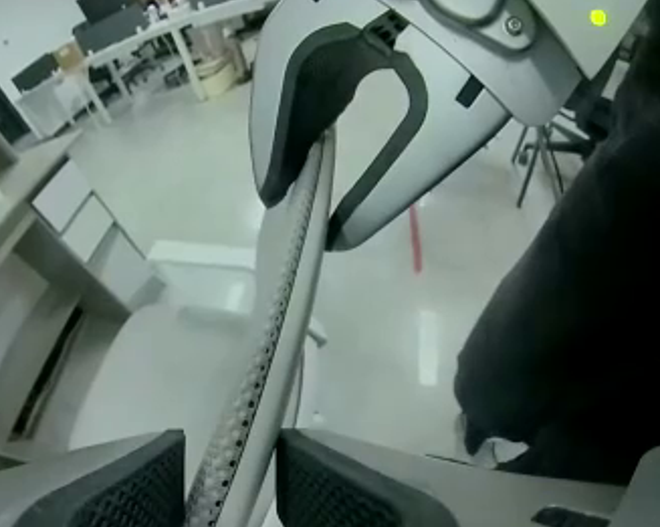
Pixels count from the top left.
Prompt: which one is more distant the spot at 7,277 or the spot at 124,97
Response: spot at 124,97

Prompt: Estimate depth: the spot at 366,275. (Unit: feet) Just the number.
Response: 3.7

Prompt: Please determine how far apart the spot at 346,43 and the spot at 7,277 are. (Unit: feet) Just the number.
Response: 4.1

